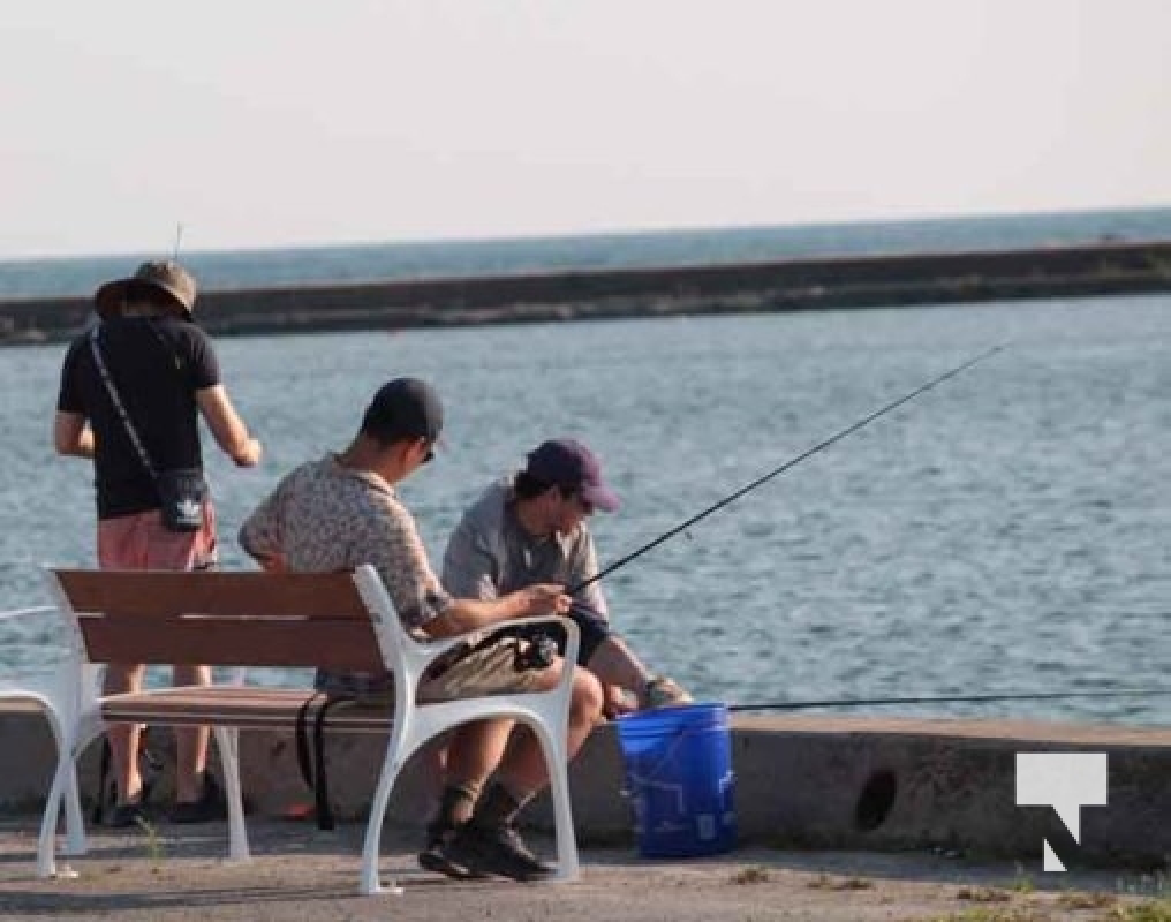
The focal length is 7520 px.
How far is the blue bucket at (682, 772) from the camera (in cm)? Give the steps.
Edge pixels: (676, 706), (675, 859)
True size ≈ 35.5 cm
Apparent size = √((676 − 675)² + (859 − 706)²) = 153 px
Depth = focal length × true size ÷ apparent size = 7520 × 35.5 ÷ 153 = 1744.8 cm
